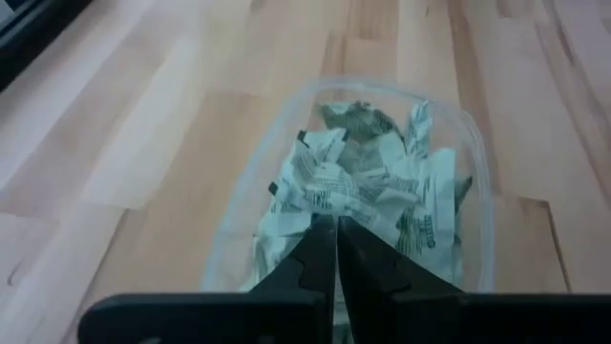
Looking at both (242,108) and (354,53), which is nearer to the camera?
(242,108)

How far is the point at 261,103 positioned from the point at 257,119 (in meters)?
0.015

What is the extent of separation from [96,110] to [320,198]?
17.8cm

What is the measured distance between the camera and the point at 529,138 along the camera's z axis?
0.198 meters

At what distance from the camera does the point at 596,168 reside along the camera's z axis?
18.6cm

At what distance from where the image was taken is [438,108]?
8.29 inches

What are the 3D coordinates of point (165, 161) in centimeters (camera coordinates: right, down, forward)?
(-8.5, -0.8, 18.5)

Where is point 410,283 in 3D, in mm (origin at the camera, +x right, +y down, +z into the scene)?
(20, 21, 61)

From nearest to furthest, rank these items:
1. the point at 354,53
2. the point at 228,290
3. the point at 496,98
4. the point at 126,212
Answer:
the point at 228,290
the point at 126,212
the point at 496,98
the point at 354,53

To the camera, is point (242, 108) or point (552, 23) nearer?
point (242, 108)

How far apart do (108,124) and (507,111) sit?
0.874ft

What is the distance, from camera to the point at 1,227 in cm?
16.1

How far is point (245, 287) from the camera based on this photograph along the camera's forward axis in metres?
0.147

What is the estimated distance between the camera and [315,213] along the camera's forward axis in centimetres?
11.9

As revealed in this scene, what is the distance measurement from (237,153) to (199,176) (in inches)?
1.03

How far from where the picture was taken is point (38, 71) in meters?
0.225

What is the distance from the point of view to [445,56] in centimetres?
23.9

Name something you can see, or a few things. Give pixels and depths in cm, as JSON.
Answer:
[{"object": "tub", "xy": [477, 192], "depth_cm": 17.6}]
